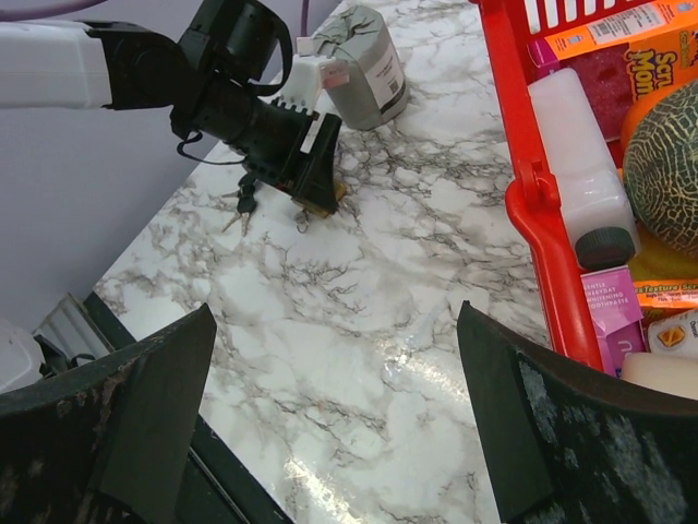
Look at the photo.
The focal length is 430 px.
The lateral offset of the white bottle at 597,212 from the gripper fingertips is 7 in right.
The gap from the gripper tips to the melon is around 9 in.
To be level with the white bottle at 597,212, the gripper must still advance 5 in.
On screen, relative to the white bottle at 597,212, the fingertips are lower.
